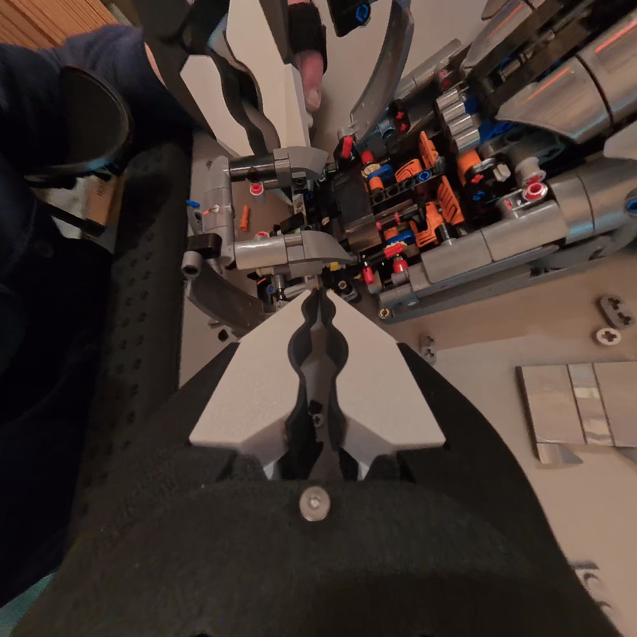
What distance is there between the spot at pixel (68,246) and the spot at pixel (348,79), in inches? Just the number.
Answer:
11.5
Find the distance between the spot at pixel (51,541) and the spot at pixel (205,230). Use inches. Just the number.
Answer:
11.5
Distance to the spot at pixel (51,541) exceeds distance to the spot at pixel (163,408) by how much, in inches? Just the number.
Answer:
5.8
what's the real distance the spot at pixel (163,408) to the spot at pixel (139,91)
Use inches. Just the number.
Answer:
13.0
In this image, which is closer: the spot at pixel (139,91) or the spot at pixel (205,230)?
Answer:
spot at pixel (205,230)
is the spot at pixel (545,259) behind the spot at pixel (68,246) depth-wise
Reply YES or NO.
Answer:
NO.
